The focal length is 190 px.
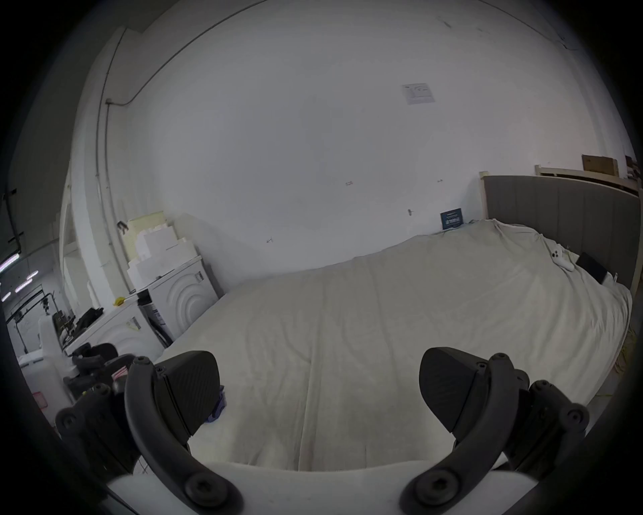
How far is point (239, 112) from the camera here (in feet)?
3.46

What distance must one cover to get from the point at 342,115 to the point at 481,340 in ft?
4.39

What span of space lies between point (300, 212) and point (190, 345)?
103.4cm

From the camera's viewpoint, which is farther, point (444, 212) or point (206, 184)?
point (206, 184)

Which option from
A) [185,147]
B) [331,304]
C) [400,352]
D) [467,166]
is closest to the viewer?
[400,352]

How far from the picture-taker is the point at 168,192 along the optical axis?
131.3cm

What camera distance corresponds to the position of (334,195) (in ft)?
3.90

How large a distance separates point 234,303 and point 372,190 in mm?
1122

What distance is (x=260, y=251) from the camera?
4.529 feet

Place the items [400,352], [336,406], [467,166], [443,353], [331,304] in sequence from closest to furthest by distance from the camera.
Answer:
[443,353], [336,406], [400,352], [331,304], [467,166]

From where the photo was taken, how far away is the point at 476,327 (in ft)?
1.26

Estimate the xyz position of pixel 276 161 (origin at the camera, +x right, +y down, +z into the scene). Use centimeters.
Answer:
(-30.8, -64.9, 116.1)

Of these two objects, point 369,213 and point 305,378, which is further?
point 369,213

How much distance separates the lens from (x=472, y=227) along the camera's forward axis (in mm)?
933

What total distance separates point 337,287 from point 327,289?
2.09 inches

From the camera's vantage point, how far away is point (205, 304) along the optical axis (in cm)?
125.9

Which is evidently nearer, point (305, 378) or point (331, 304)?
point (305, 378)

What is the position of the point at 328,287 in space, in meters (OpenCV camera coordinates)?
(0.031, 0.142, 0.924)

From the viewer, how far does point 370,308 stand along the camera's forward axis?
651mm

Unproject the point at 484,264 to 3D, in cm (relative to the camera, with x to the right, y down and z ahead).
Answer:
(66.1, 2.4, 59.0)

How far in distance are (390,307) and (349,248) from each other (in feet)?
2.33

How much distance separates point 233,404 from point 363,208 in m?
1.20

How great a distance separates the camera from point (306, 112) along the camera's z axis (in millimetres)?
1026
